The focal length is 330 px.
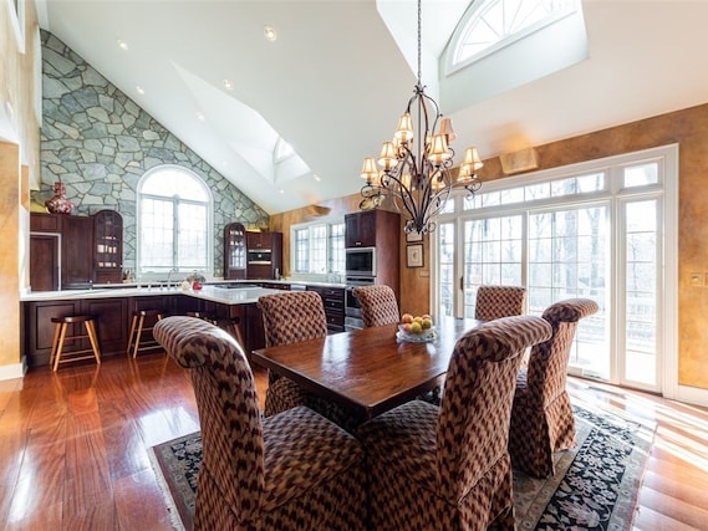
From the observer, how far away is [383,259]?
17.3ft

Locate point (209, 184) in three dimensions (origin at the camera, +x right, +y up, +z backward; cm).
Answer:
(-342, 192, -797)

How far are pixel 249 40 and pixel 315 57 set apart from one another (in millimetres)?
868

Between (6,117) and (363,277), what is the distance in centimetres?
430

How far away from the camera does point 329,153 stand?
18.0ft

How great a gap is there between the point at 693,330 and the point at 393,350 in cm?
295

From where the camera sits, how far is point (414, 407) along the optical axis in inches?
68.1

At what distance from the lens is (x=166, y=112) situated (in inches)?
266

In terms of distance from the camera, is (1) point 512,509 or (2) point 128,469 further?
(2) point 128,469

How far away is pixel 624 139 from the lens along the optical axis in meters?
3.24

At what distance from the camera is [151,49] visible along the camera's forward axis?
5175mm

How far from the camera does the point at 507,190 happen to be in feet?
13.8

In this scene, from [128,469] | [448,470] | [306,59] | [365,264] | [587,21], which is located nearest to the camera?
[448,470]

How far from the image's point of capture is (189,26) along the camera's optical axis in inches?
168

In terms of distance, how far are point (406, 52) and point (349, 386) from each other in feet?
11.9

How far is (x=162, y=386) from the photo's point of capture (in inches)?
137

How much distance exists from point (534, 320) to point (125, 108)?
863 centimetres

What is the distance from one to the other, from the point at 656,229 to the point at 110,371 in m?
6.06

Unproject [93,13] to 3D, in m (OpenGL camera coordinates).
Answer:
(-3.93, 3.83, -5.13)

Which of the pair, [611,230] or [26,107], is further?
[26,107]

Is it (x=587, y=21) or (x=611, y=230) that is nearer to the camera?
(x=587, y=21)

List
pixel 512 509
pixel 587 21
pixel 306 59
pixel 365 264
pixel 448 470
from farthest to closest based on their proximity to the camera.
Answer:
pixel 365 264 > pixel 306 59 > pixel 587 21 > pixel 512 509 > pixel 448 470

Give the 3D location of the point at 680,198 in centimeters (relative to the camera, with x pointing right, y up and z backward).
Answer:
(297, 61, -292)
